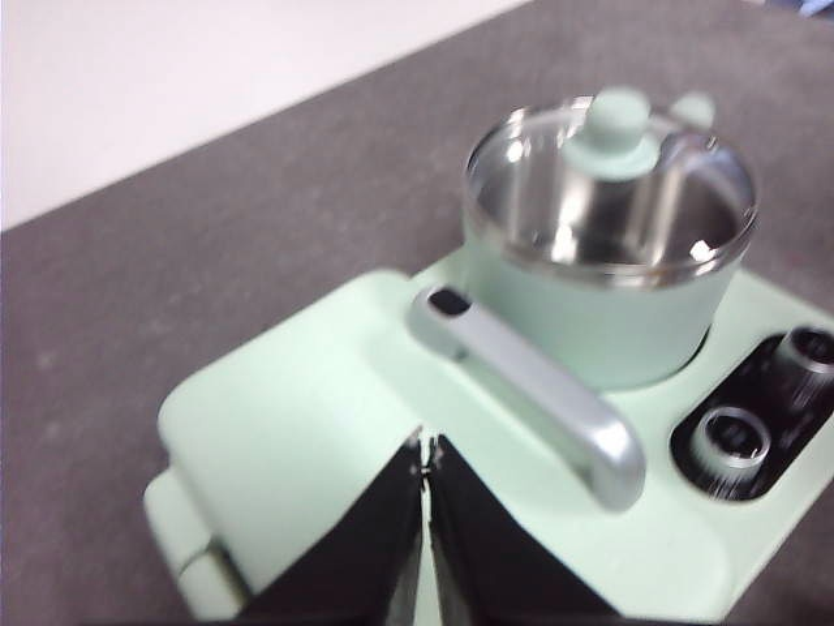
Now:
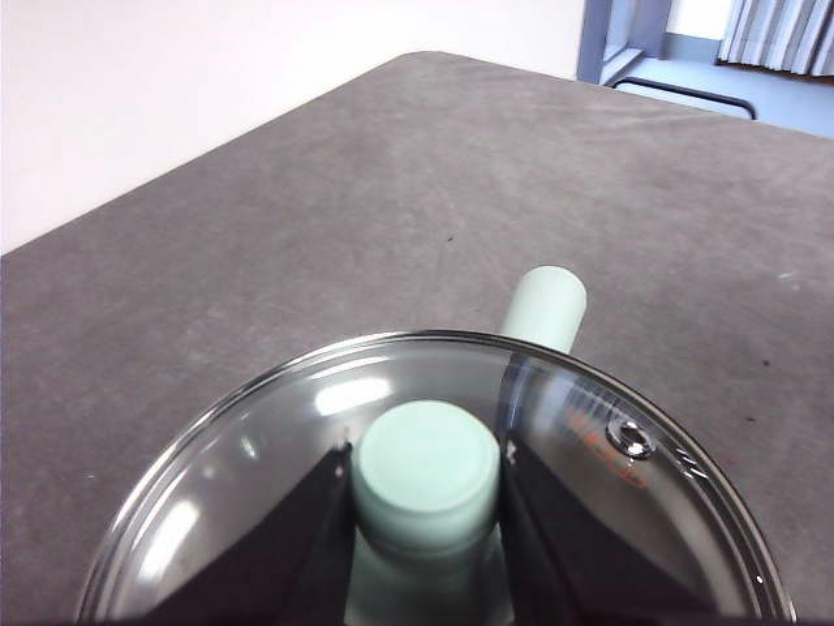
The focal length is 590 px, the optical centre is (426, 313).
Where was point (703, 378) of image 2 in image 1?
[793, 215]
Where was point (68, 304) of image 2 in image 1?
[357, 127]
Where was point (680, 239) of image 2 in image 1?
[809, 128]
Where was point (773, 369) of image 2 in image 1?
out of view
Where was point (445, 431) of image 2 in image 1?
[627, 100]
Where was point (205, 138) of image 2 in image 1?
[440, 28]
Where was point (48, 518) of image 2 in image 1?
[362, 230]
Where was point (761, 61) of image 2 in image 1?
out of view
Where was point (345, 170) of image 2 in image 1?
[544, 58]
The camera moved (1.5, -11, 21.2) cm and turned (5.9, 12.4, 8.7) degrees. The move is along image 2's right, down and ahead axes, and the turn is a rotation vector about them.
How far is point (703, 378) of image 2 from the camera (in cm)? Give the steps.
Same point in image 1: (793, 215)
Lens distortion: small
Without the rotation = (793, 215) rotated by (-5.9, -12.4, -8.7) degrees = (619, 244)
Shift in y = 244 - 378 = -134 px
Pixels from centre = 244 - 313 = -69 px
Depth = (focal length · move down - pixels from centre · move ahead) / shift = (590 · (-11) - (-69) · 21.2) / (-134) = (-6490 - (-1462.8)) / (-134) = -5027.2 / (-134) = 37.5 cm
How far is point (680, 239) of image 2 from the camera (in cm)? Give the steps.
Same point in image 1: (809, 128)
Lens distortion: small
Without the rotation = (809, 128) rotated by (-5.9, -12.4, -8.7) degrees = (617, 168)
Shift in y = 168 - 239 = -71 px
Pixels from centre = 168 - 313 = -145 px
Depth = (focal length · move down - pixels from centre · move ahead) / shift = (590 · (-11) - (-145) · 21.2) / (-71) = (-6490 - (-3074)) / (-71) = -3416 / (-71) = 48.1 cm
